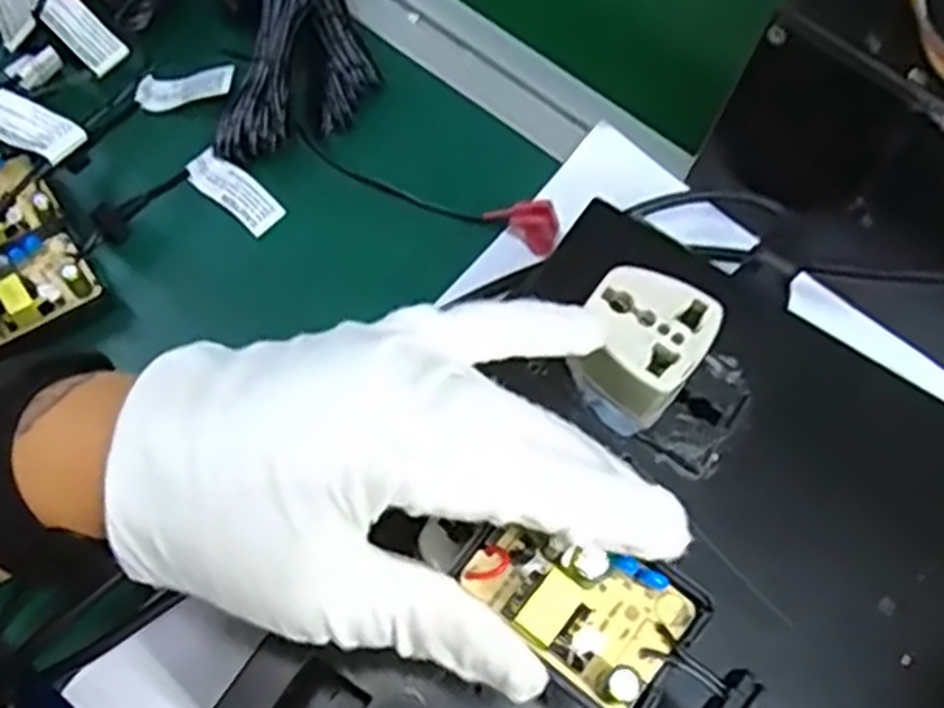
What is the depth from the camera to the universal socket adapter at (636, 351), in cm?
28.2
